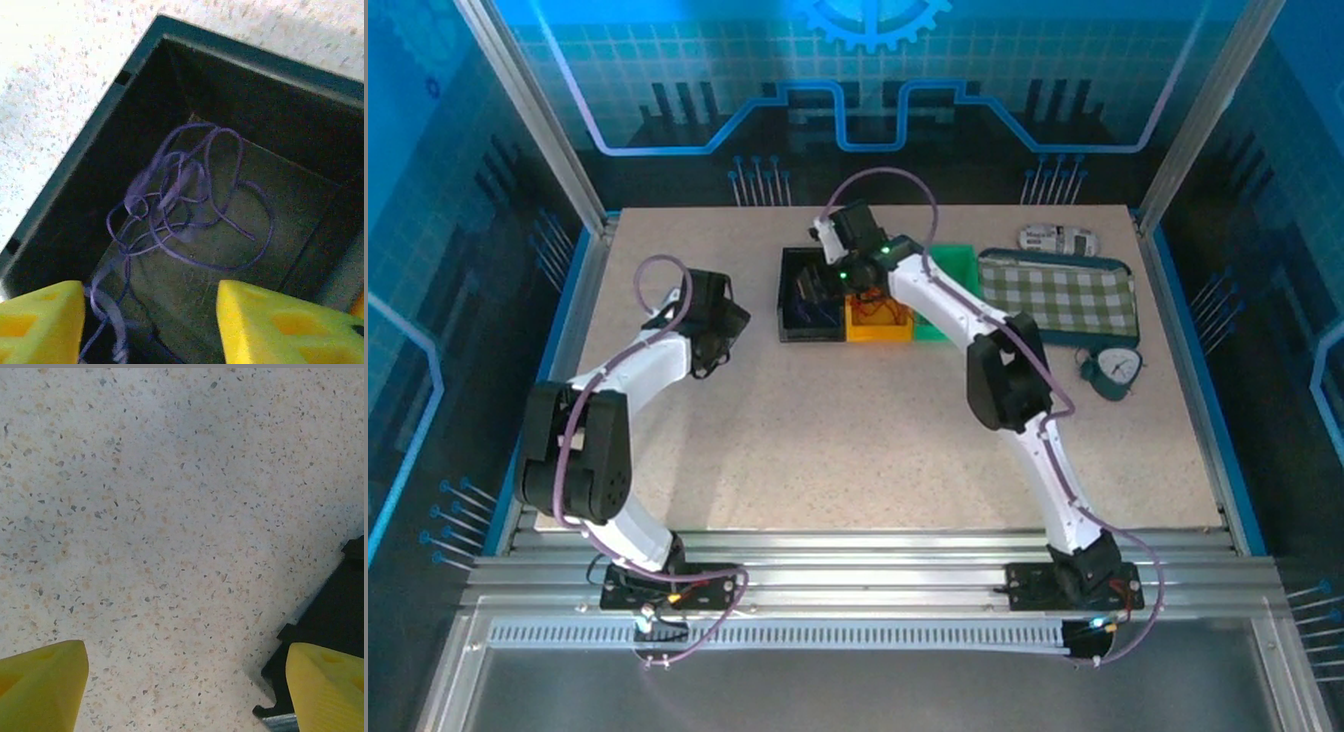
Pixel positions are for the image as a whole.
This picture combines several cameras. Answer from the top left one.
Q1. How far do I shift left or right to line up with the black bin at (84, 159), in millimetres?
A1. Left: 29 millimetres.

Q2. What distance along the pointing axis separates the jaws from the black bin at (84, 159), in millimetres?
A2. 57 millimetres.

